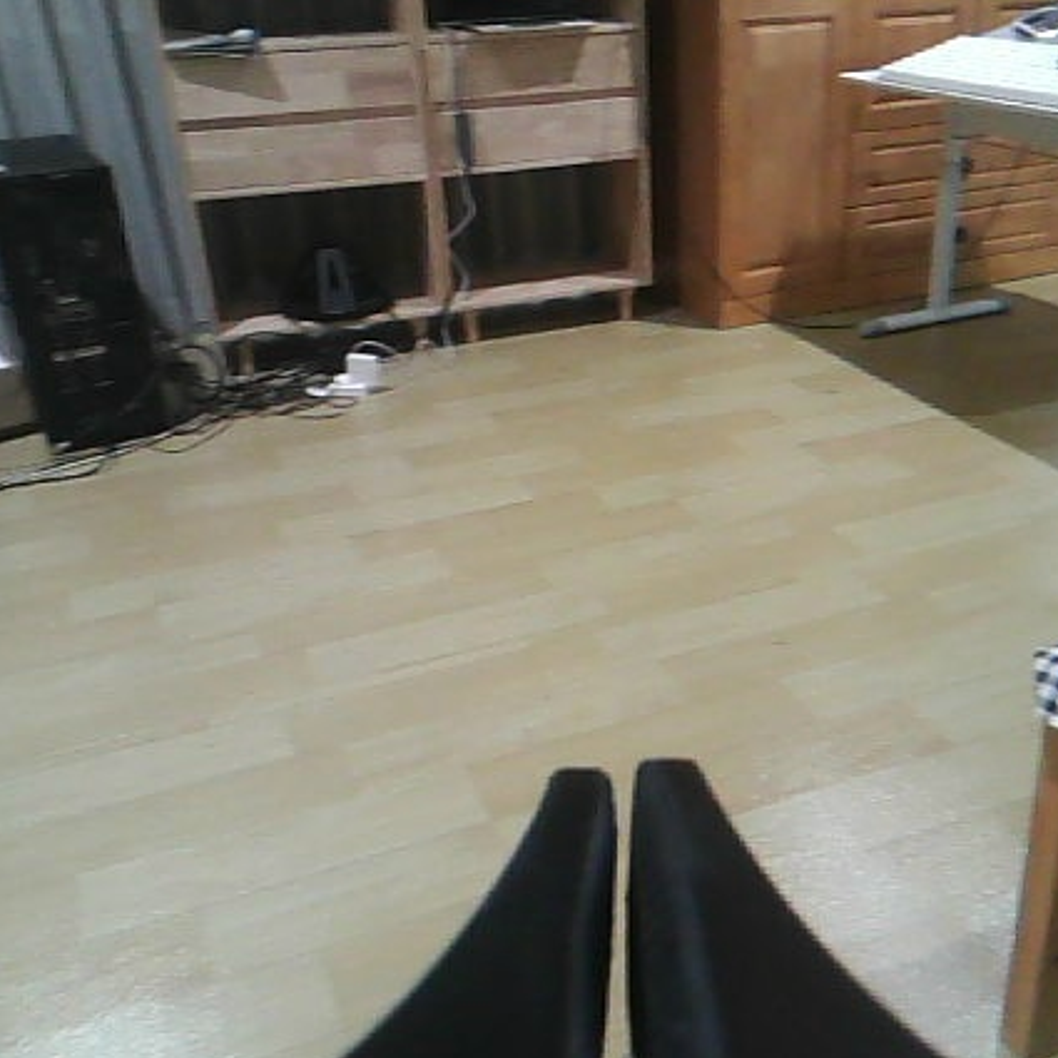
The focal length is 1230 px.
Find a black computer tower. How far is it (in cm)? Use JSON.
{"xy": [51, 215], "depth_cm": 248.1}
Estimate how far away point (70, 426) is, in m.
2.652
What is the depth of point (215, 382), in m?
3.078
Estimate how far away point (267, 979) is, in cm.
133.2
